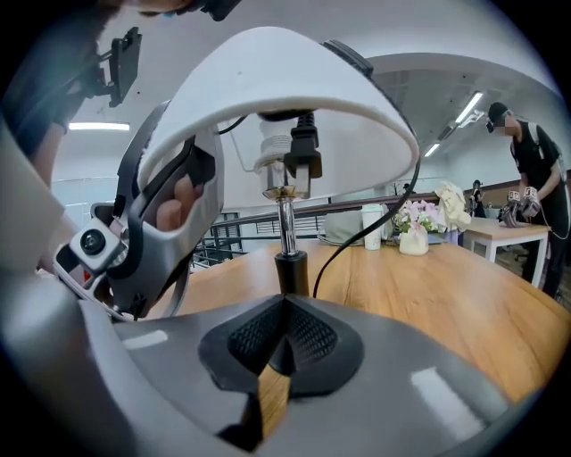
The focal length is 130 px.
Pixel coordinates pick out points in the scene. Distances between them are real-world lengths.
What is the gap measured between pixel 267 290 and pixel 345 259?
30.2 cm

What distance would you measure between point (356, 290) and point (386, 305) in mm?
76

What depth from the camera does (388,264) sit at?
34.6 cm

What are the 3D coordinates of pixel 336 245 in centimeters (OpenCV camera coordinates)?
(25.6, 8.8, 65.2)

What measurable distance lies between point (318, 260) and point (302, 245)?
301 mm

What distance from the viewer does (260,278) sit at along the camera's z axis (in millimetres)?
390

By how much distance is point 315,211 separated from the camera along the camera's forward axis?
0.939 metres

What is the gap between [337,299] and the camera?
24.2 centimetres

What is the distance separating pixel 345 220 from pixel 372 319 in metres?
0.650

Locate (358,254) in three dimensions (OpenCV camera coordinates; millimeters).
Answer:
(282, 107, 486)

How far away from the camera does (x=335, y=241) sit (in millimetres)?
661

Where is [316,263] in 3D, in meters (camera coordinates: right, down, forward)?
(0.107, 0.128, 0.461)

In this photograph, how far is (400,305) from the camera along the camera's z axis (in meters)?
0.175

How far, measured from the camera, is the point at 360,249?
0.546m

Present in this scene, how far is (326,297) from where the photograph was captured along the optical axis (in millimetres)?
255

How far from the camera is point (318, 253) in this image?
0.571 metres
